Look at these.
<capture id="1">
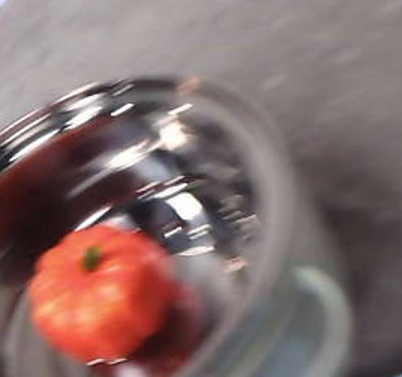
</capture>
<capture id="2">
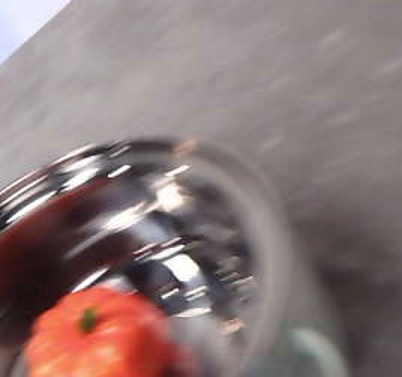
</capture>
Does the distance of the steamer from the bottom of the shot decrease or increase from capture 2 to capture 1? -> increase
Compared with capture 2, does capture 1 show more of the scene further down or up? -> down
